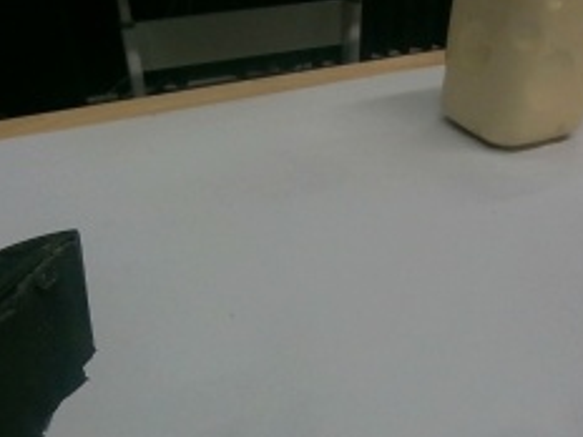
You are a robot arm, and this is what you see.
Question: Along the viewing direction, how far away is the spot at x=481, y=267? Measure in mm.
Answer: 266mm

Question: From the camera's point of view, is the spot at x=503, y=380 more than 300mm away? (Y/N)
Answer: N

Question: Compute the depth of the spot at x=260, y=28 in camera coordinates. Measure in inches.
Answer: 71.9in

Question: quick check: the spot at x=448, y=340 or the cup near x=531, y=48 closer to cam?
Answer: the spot at x=448, y=340

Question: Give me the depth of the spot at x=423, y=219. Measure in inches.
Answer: 11.9in

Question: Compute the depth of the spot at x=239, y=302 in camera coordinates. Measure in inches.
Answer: 9.8in

